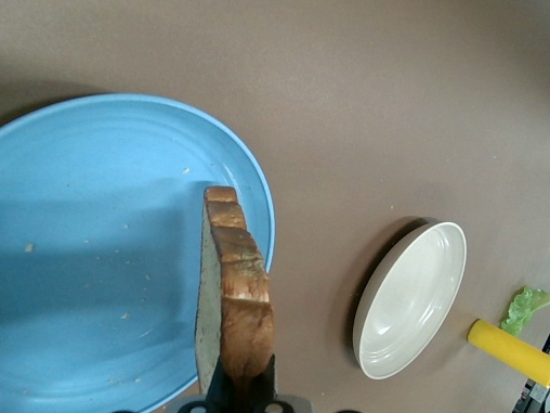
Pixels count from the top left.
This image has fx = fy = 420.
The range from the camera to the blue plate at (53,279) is twenty-one centimetres.
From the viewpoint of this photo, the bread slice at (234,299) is thirteen centimetres away.
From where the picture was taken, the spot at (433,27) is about thirty-seven centimetres away.
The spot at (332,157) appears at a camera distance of thirty-four centimetres.
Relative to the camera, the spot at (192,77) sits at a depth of twenty-four centimetres.
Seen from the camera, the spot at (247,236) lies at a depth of seventeen centimetres.
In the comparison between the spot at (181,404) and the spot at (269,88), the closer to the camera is the spot at (181,404).
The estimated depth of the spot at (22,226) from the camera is twenty centimetres.
